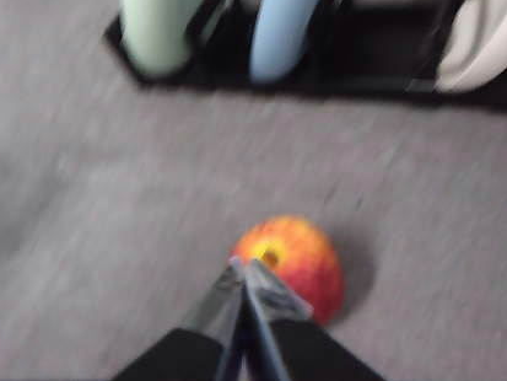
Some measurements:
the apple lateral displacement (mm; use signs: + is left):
-29
